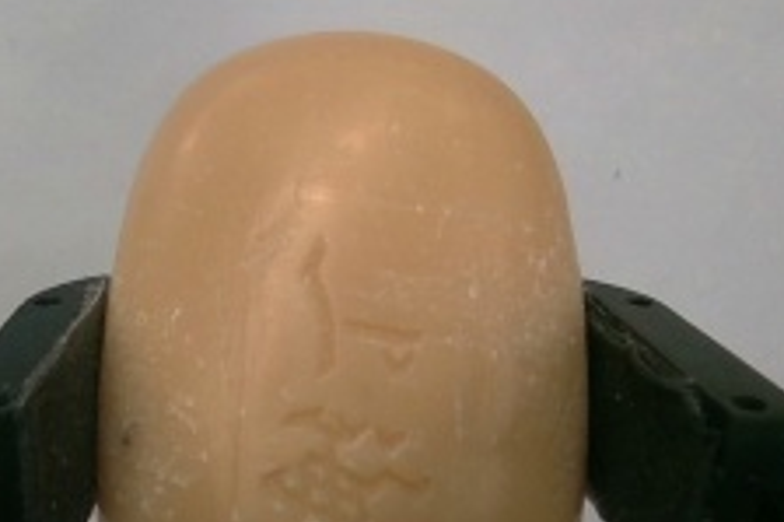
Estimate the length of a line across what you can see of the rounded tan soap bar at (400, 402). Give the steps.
Actual size ~ 5.8 cm
Edges: (103, 402), (582, 402)
Size in the image = 582 - 103 = 479 px
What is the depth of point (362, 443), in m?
0.081
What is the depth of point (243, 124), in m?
0.090
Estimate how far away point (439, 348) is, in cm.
8.3
